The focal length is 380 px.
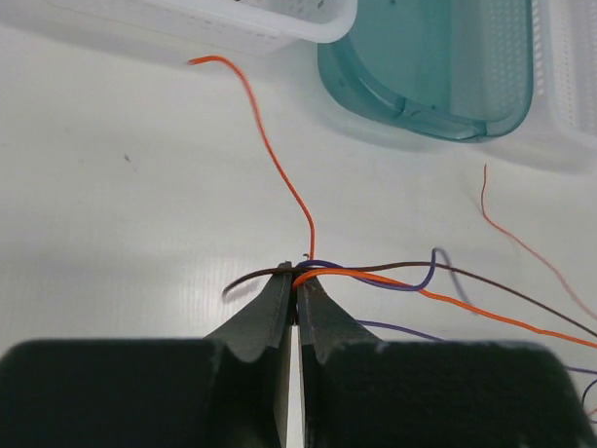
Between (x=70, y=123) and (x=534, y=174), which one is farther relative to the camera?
(x=534, y=174)

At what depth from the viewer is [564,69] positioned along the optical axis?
1.841ft

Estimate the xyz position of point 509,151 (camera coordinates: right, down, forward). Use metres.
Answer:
(0.274, -0.094, 0.499)

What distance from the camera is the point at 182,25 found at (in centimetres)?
31.1

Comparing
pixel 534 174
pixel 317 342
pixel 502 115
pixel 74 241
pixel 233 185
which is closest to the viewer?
pixel 317 342

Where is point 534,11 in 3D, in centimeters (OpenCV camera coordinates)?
(25.6, -23.2, 41.8)

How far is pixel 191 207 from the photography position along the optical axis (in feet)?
1.079

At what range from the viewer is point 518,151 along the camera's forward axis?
505 mm

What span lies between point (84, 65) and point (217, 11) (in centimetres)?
13.9

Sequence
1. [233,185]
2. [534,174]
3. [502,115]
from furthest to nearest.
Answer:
[534,174]
[502,115]
[233,185]

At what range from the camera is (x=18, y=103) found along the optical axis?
287mm

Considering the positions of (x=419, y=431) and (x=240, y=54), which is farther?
(x=240, y=54)

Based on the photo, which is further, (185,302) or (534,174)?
(534,174)

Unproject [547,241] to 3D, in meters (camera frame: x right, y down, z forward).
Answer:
(0.335, 0.023, 0.515)

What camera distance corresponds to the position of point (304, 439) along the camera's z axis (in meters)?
0.068

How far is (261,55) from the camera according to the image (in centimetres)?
36.8

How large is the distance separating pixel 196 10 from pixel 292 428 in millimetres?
250

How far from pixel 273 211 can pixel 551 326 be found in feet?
1.355

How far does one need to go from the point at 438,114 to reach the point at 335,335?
0.315m

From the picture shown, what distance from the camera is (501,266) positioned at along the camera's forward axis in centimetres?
47.4

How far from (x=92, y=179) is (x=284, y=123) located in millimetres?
180

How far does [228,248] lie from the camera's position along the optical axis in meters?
0.337

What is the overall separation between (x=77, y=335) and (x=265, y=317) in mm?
258
